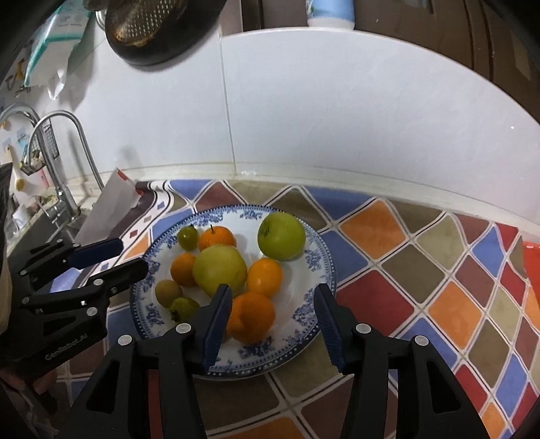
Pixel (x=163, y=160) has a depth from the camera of 31.2 centimeters.
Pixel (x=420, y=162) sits 21.1 centimeters from the camera.
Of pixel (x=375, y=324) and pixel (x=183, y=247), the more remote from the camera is pixel (x=183, y=247).
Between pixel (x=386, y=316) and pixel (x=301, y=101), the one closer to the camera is pixel (x=386, y=316).
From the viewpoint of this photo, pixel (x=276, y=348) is 14.3 centimeters away.
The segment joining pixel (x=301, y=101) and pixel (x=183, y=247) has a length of 22.3 centimeters.
